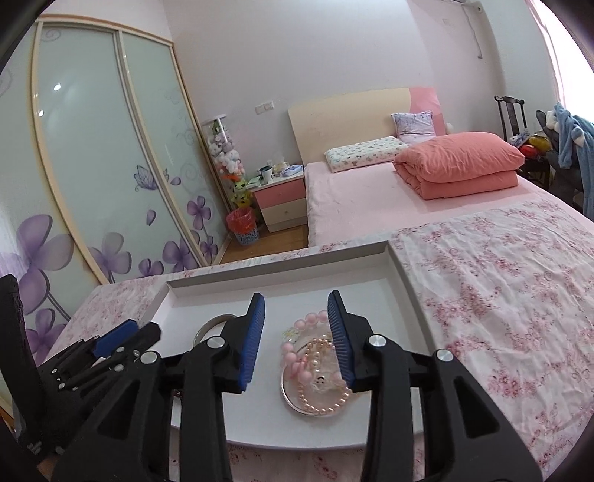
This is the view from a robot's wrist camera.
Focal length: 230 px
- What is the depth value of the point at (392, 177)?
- 1.278 m.
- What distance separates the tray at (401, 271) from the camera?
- 0.210 m.
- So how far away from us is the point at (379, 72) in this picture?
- 1.590 m.
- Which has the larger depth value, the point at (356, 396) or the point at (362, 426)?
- The point at (356, 396).
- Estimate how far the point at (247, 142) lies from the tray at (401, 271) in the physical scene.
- 2.120 m.
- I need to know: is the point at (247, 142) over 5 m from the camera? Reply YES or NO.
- NO.
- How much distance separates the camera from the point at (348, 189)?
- 1.300 m.
